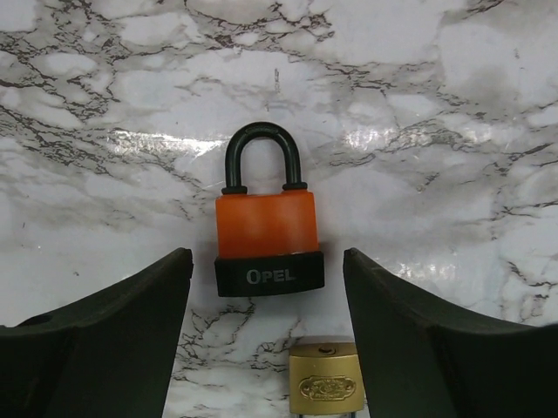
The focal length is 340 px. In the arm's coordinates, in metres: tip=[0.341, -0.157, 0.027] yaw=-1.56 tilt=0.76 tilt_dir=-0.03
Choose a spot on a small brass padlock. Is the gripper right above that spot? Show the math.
Small brass padlock: pixel (325, 380)
Going straight down, the gripper lands at: (266, 256)
Gap right in the picture ≈ 0.027 m
Gap up in the picture ≈ -0.061 m
Picture right, in the arm's axes = (cos(yaw), sin(yaw)) = (cos(-1.56), sin(-1.56)) = (0.011, -1.000)
Picture up, in the arm's axes = (-sin(yaw), cos(yaw)) = (1.000, 0.011)
Move = gap right × picture right + gap up × picture up = 0.027 × (0.011, -1.000) + (-0.061) × (1.000, 0.011) = (-0.061, -0.028) m
Target = tip + move = (0.341, -0.157) + (-0.061, -0.028) = (0.280, -0.185) m
Distance to move = √((-0.061)² + (-0.028)²) = 0.067 m
Lined up (within 0.02 m)? 0.067 ≥ 0.02, so no
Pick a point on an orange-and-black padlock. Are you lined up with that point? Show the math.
Orange-and-black padlock: pixel (266, 228)
Going straight down, the gripper lands at: (266, 256)
Gap right in the picture ≈ 0.000 m
Gap up in the picture ≈ 0.012 m
Picture right, in the arm's axes = (cos(yaw), sin(yaw)) = (cos(-1.56), sin(-1.56)) = (0.011, -1.000)
Picture up, in the arm's axes = (-sin(yaw), cos(yaw)) = (1.000, 0.011)
Move = gap right × picture right + gap up × picture up = 0.000 × (0.011, -1.000) + 0.012 × (1.000, 0.011) = (0.012, 0.000) m
Target = tip + move = (0.341, -0.157) + (0.012, 0.000) = (0.353, -0.157) m
Distance to move = √(0.012² + 0.000²) = 0.012 m
Lined up (within 0.02 m)? 0.012 < 0.02, so yes
